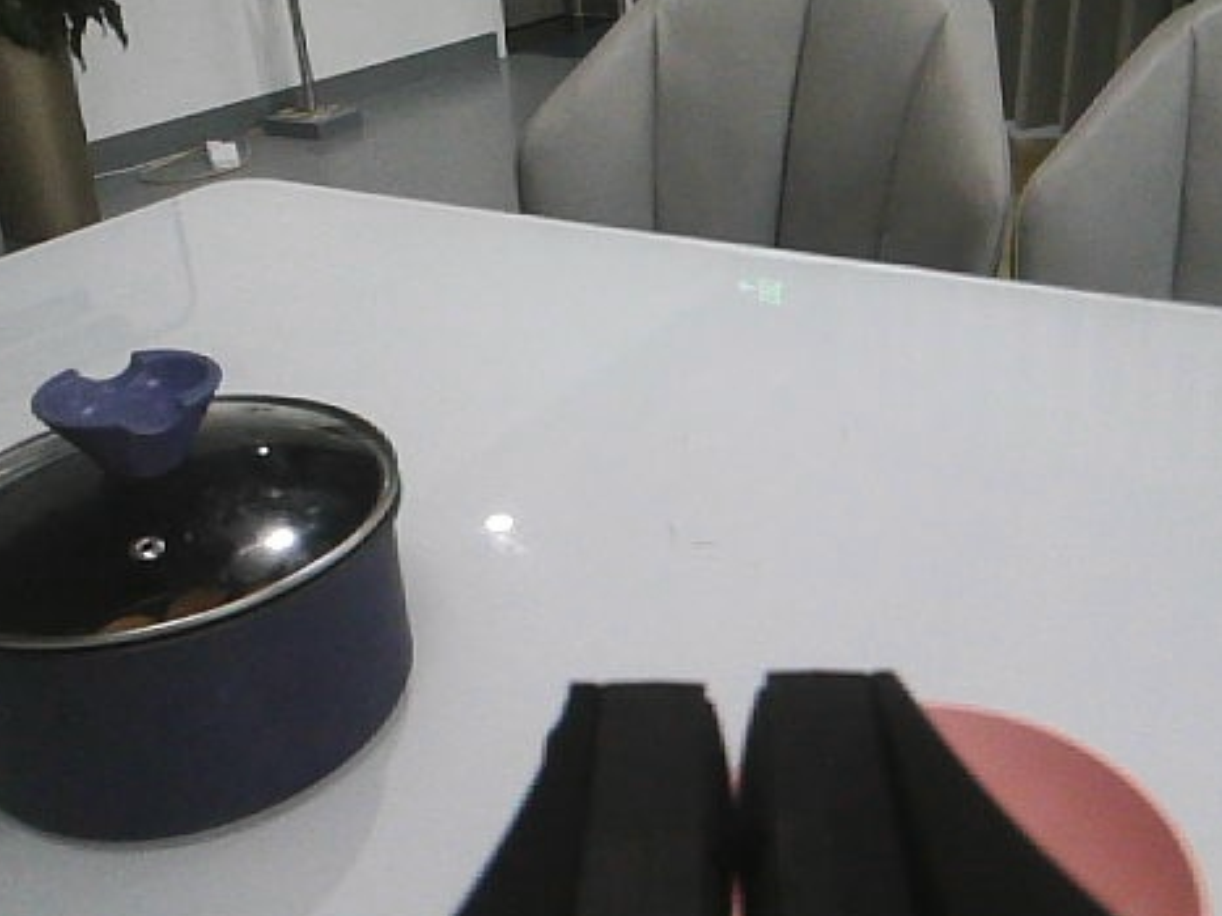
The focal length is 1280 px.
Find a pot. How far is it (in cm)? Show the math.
Location: (150, 598)
Opposite edges: (142, 354), (142, 838)
Span in pixels = 838 - 354 = 484 px
True span ≈ 17.0 cm
Depth = focal length · true span / span in pixels = 1280 · 17.0 / 484 = 45.0 cm
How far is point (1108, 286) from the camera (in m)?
1.091
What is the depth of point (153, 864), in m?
0.436
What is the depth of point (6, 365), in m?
0.821
